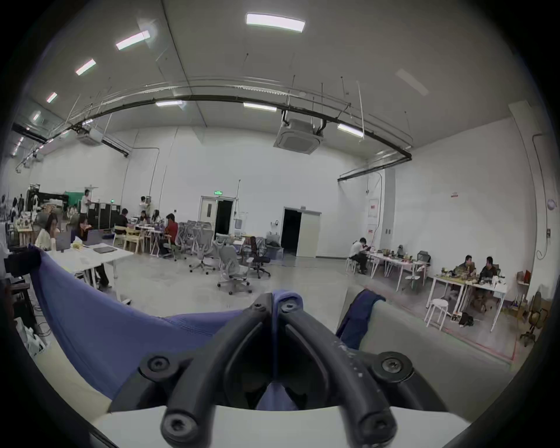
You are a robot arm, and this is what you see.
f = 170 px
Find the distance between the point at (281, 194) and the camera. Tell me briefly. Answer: From the viewpoint of this photo, the point at (281, 194) is 23.3 ft away.
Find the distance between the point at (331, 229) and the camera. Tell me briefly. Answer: From the viewpoint of this photo, the point at (331, 229) is 25.2 ft away.
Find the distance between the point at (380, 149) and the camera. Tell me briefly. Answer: From the viewpoint of this photo, the point at (380, 149) is 20.1 ft away.
